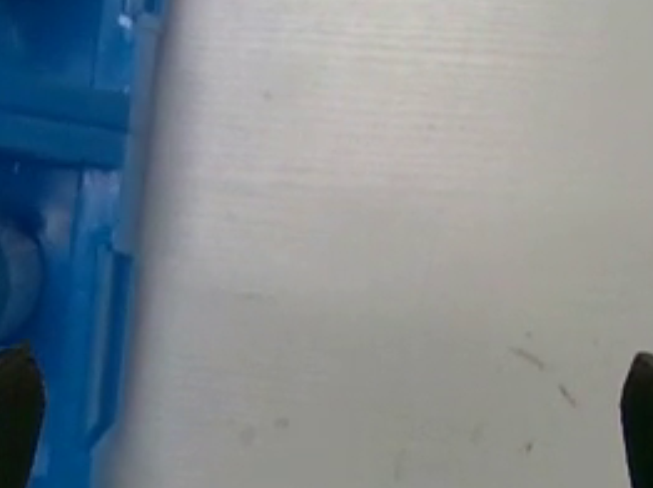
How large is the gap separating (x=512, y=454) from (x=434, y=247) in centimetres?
9.0

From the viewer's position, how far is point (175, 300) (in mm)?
397

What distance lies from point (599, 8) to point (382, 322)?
0.15 m

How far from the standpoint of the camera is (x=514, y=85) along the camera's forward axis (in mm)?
391

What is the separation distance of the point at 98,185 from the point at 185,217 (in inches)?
2.39

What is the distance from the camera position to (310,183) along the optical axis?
0.40 meters

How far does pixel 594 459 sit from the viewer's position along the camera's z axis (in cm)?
39.2

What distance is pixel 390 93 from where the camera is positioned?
0.39 m

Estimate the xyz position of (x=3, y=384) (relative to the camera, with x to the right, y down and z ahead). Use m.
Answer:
(-0.045, 0.020, 0.137)

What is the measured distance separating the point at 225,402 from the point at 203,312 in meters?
0.04

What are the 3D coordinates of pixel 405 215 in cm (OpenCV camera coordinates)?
(3.2, -1.1, 39.4)

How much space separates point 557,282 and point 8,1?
0.809ft

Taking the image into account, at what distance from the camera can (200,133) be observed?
0.40 metres

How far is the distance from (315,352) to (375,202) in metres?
0.07

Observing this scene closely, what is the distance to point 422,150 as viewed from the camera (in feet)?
1.29

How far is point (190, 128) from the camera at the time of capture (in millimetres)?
396

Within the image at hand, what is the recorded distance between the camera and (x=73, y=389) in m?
0.34

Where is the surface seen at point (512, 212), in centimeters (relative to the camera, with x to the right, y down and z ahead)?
(7.5, -1.2, 39.2)
